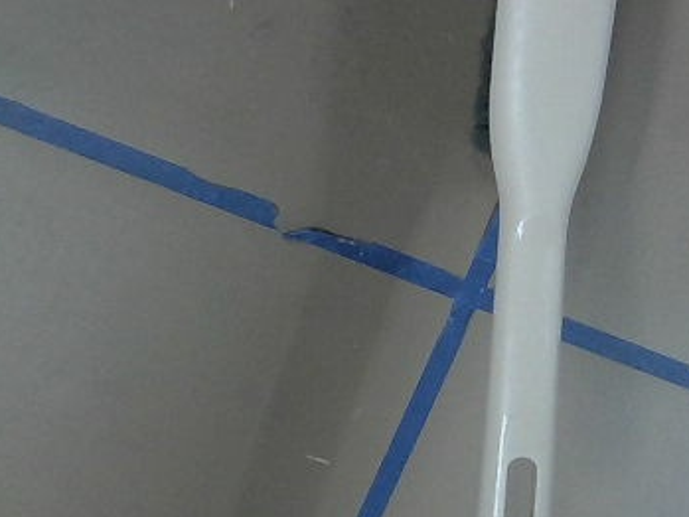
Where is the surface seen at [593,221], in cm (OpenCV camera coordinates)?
(10.0, -1.5, 36.0)

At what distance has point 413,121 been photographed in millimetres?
350

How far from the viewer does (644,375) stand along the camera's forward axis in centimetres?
37.6

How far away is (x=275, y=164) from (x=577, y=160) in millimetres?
117

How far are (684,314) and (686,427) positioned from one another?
2.02 inches

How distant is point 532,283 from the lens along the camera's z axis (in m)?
0.297

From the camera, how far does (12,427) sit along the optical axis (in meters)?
0.377

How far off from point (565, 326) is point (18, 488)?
23.4 cm

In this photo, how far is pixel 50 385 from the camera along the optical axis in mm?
373

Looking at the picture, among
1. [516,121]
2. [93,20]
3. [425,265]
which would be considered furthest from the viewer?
[425,265]

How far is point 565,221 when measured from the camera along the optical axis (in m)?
0.302

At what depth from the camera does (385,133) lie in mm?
351

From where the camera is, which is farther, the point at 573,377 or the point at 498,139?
the point at 573,377

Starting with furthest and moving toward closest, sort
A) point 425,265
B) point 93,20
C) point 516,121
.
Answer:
point 425,265
point 93,20
point 516,121

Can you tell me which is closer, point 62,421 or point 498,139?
point 498,139

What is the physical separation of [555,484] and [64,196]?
0.233m

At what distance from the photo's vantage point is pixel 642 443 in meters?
0.384

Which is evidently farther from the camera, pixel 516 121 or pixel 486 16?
pixel 486 16

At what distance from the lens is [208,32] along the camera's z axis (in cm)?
34.1

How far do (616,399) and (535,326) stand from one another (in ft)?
0.343

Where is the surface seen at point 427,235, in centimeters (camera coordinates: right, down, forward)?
(3.3, -0.9, 36.1)

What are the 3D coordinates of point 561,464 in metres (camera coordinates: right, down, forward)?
(0.093, 0.089, 0.385)

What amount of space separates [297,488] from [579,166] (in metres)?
0.183
